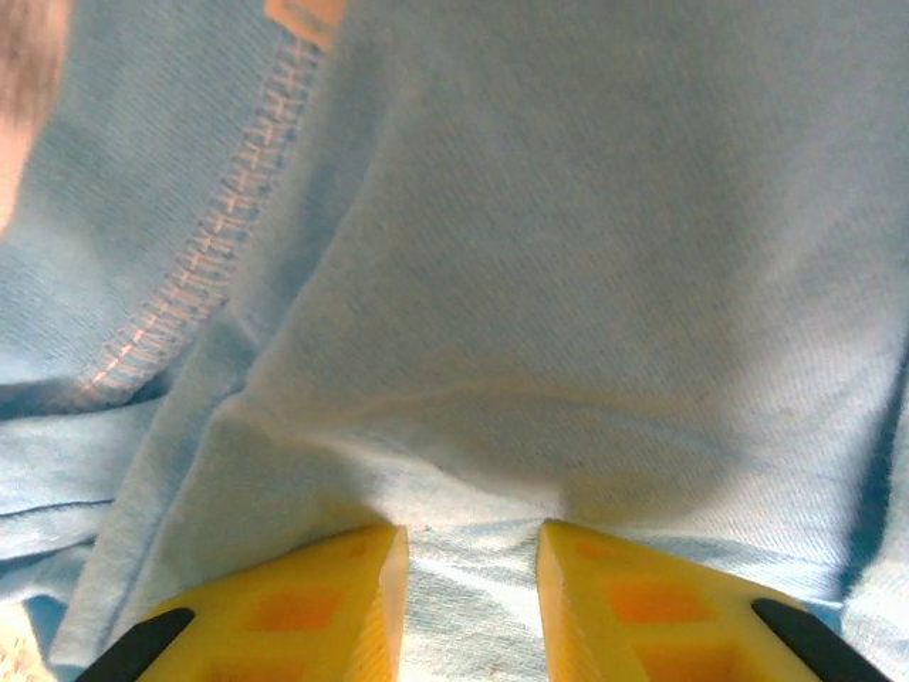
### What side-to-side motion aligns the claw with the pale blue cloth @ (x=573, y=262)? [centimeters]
Right 1.1 cm

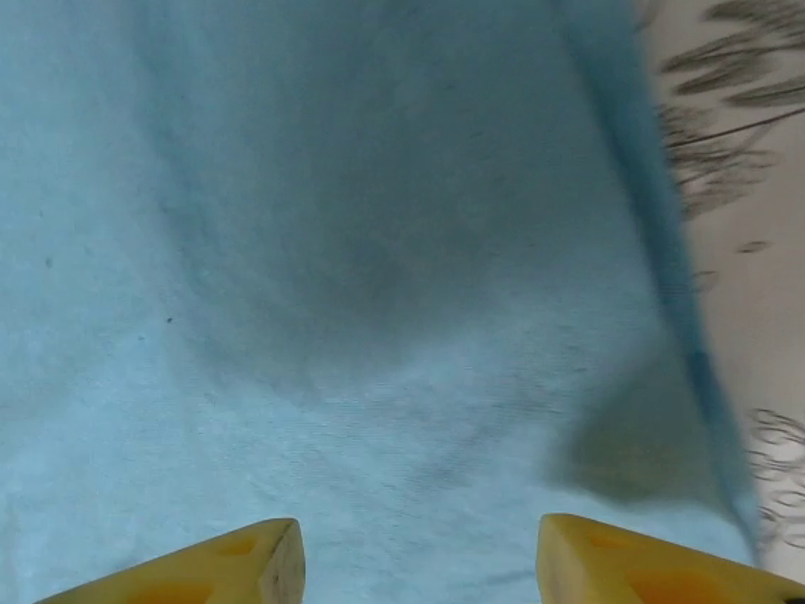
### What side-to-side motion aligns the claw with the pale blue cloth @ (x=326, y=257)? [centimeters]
Left 1.7 cm

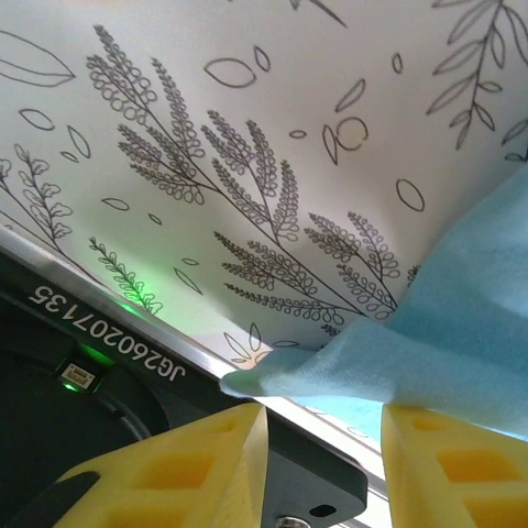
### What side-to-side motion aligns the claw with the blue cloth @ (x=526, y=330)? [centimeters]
Right 4.0 cm

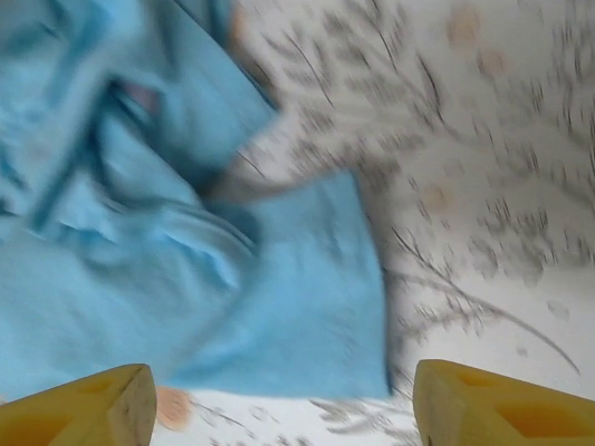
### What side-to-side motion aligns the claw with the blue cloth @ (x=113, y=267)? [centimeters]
Left 7.3 cm

